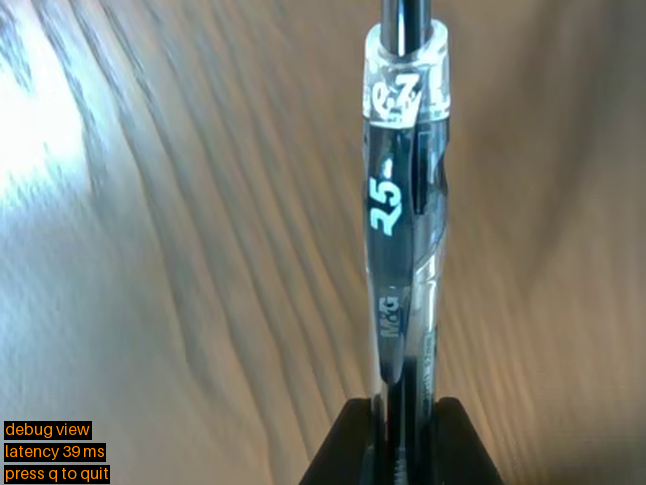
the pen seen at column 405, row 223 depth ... 72 millimetres
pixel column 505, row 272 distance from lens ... 234 millimetres
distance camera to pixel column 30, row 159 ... 202 millimetres
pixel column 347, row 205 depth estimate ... 217 millimetres
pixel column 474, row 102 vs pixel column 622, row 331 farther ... Pixel column 622, row 331
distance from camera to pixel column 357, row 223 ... 220 millimetres
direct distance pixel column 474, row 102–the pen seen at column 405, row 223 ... 153 millimetres
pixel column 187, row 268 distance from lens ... 220 millimetres
